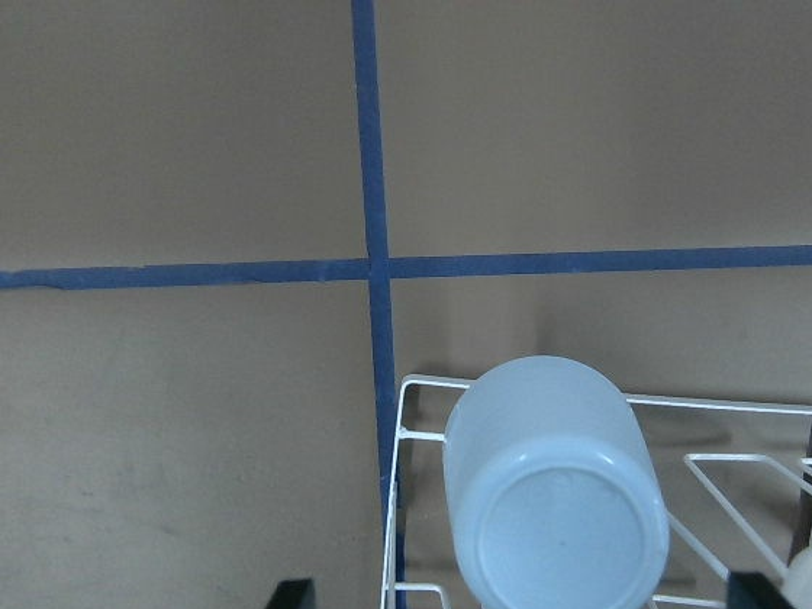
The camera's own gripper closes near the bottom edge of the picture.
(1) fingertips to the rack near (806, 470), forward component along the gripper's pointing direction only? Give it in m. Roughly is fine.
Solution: Looks like 0.18m.
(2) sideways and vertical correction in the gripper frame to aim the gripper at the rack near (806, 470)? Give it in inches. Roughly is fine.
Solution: Move 6in right and 1in down.
